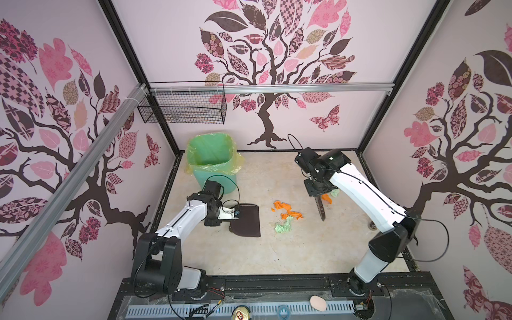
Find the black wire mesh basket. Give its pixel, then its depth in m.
(168, 102), 0.952 m
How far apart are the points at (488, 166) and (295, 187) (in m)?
0.701
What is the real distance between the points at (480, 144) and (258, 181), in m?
0.863
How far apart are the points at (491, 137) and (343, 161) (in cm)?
46.2
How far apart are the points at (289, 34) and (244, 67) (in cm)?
22.9
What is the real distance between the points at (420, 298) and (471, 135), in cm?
61.4
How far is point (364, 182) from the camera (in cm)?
49.1
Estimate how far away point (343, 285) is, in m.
0.750
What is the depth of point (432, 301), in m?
0.729
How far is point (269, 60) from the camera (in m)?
0.860
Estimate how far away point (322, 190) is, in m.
0.668
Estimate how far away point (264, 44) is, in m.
0.809
